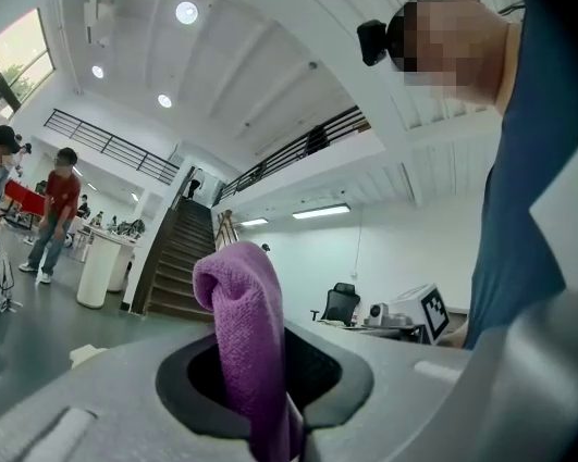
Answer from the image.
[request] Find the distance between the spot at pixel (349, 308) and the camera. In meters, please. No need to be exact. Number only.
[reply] 2.2
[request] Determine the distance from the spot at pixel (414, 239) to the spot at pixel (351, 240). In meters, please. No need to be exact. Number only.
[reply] 1.0
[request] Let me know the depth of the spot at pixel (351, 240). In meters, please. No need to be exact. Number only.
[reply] 2.9
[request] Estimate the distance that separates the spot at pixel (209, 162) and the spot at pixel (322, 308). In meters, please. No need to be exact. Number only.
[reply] 6.4
